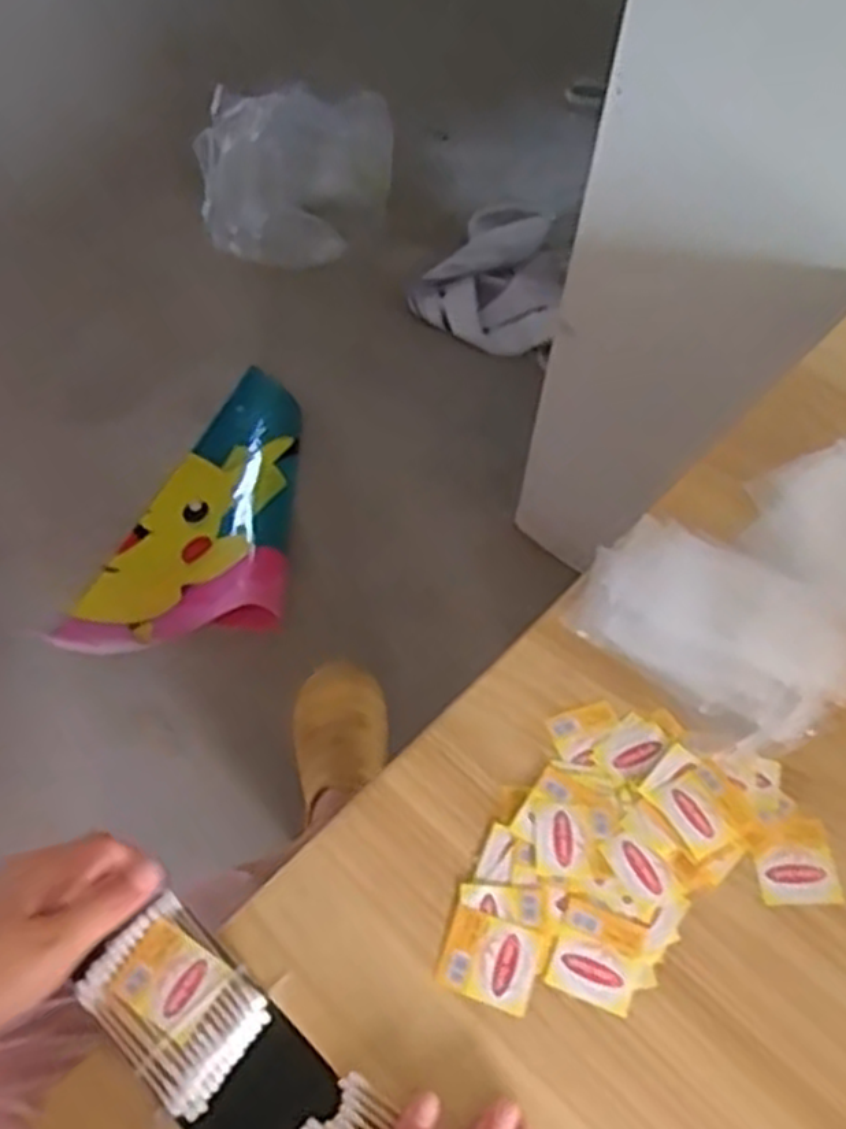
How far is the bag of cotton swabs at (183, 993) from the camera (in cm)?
46.2
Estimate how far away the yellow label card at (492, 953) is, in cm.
47.5
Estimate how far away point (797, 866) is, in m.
0.500
